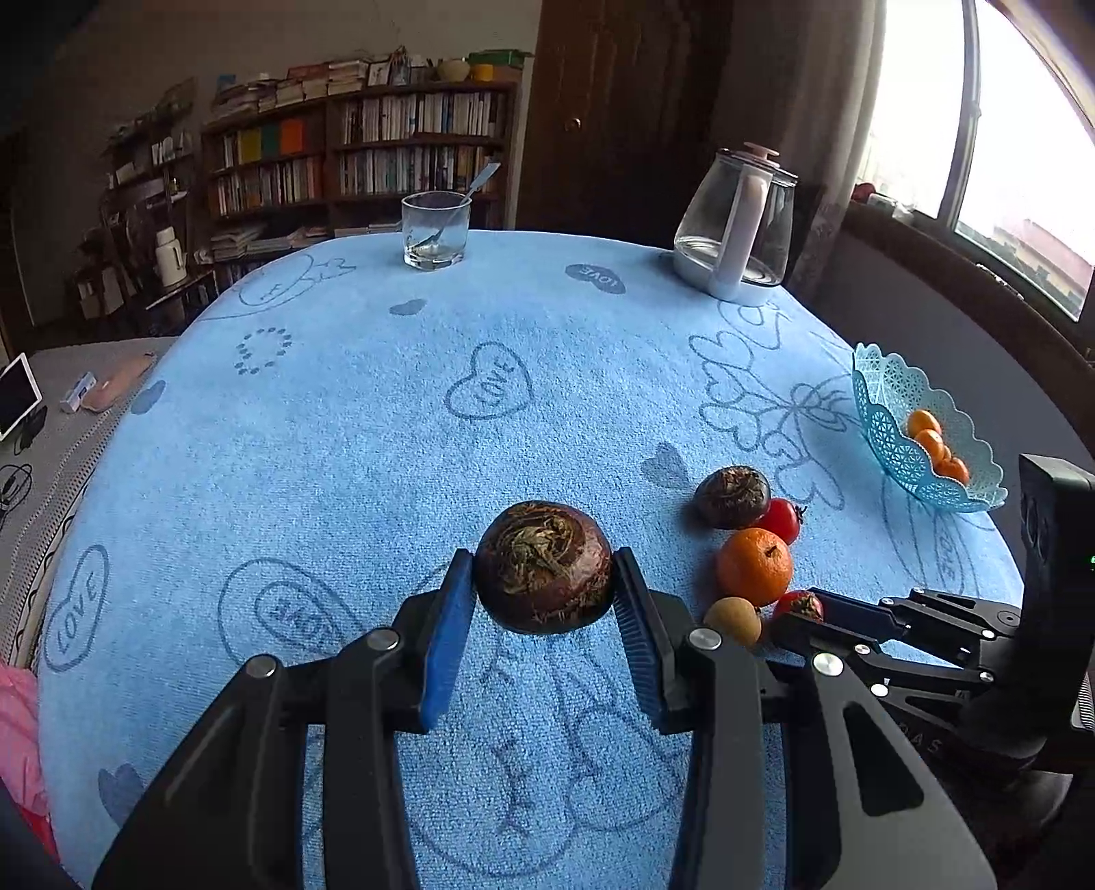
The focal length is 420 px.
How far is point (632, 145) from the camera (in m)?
1.534
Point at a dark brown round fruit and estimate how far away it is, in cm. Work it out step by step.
Location: (543, 575)
Opposite edges: (475, 567), (612, 567)
Apparent size = 612 − 475 = 137 px
Physical size ≈ 3.6 cm
Distance = focal length × physical size / apparent size = 420 × 3.6 / 137 = 11.0 cm
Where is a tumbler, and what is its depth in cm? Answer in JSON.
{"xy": [436, 229], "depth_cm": 39.0}
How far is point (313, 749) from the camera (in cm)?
11.8
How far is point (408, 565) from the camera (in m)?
0.179
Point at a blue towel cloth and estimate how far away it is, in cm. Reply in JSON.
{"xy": [341, 425], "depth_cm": 23.2}
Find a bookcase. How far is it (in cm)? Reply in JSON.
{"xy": [384, 150], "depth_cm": 142.1}
